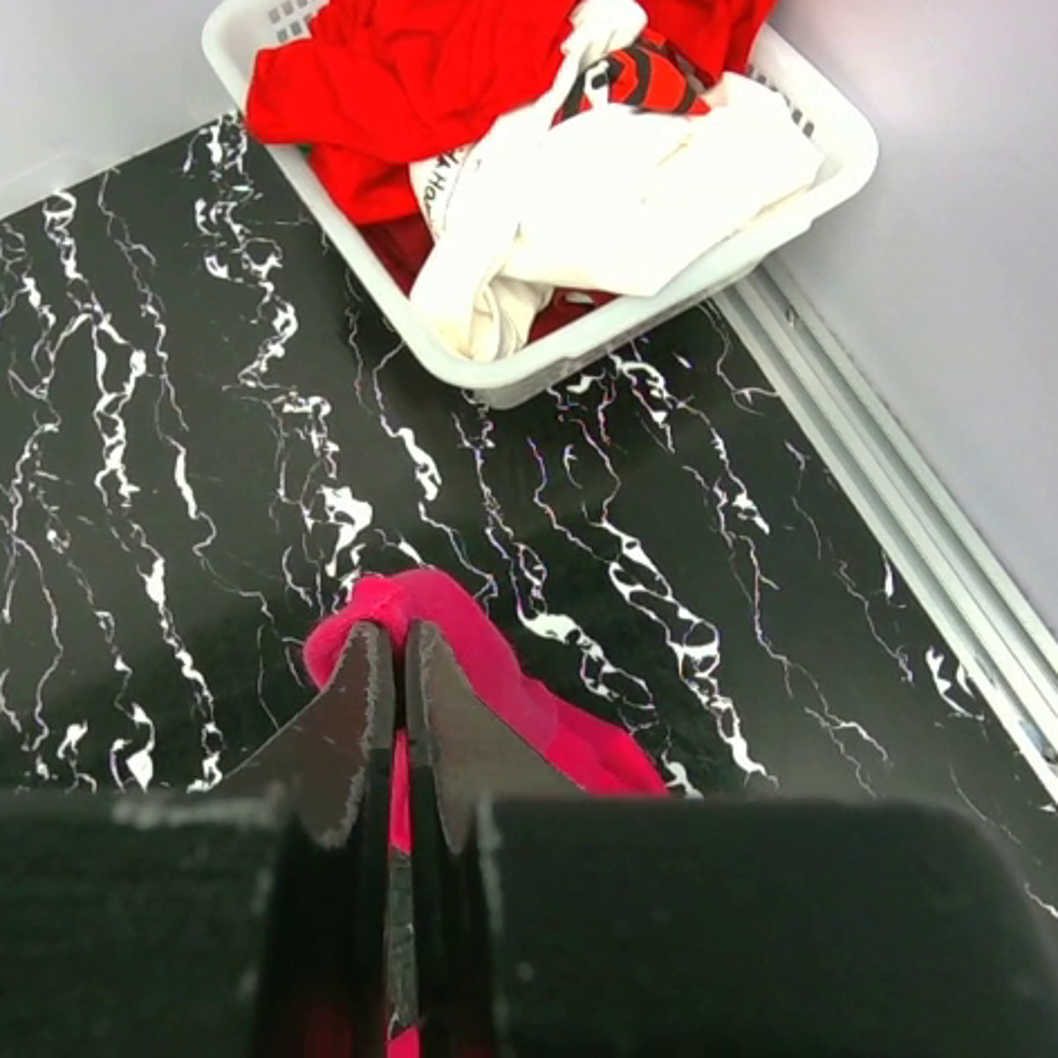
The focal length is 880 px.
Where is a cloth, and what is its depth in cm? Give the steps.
Location: (666, 184)
Edges: (423, 272), (797, 128)
Apparent size = sqrt((797 - 423)**2 + (272 - 128)**2) = 401 px
Physical size ~ 21.3 cm
Distance from the camera = focal length * physical size / apparent size = 880 * 21.3 / 401 = 46.7 cm
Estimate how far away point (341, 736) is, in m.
0.094
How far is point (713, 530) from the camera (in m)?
0.487
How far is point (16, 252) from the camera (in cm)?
66.0
